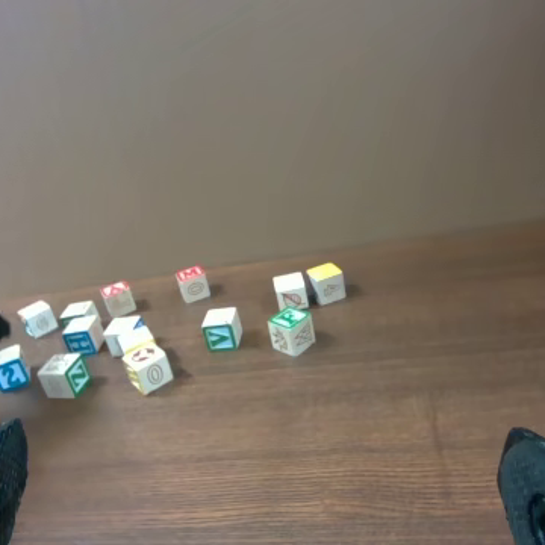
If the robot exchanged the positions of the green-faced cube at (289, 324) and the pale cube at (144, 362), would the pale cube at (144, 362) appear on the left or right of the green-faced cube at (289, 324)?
Right

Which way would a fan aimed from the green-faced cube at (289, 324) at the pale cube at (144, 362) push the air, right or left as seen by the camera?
Left

